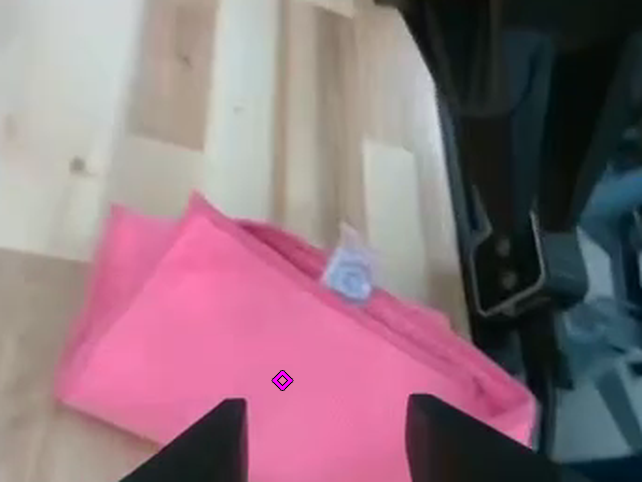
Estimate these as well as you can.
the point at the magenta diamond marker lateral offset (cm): left by 0.5
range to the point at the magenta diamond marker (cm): 22.1
